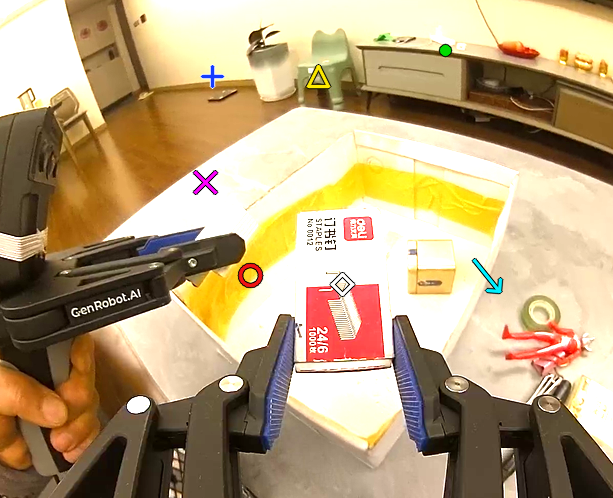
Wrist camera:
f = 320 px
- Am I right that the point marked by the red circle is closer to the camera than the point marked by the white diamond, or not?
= no
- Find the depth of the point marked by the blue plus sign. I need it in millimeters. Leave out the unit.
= 3223
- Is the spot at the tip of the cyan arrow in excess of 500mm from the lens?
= no
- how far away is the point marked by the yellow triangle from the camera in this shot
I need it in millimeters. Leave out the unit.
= 1844
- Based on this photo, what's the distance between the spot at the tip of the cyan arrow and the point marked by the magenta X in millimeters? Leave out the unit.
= 587
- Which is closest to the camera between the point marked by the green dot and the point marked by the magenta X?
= point marked by the magenta X
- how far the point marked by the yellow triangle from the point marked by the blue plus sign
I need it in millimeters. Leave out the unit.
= 2039
